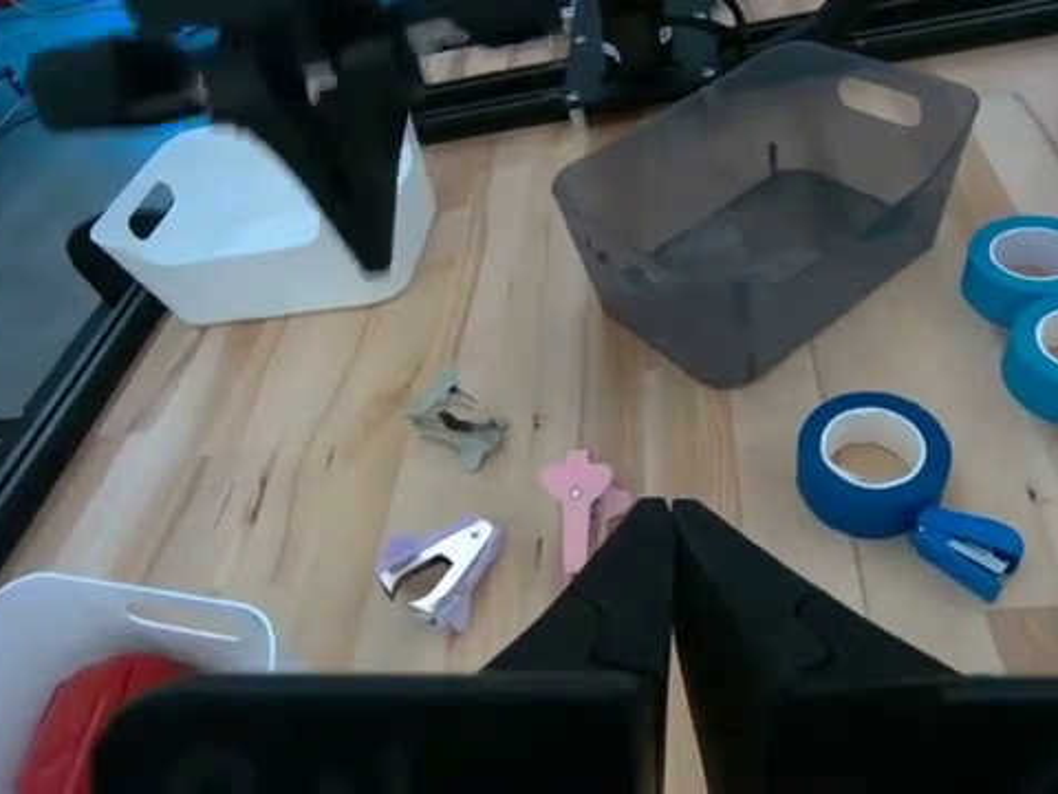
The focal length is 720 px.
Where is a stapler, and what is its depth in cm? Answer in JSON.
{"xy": [966, 543], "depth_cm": 27.6}
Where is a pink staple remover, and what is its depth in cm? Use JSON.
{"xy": [574, 477], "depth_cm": 30.6}
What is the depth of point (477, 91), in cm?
62.6
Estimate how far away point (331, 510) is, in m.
0.368
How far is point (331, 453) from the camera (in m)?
0.396
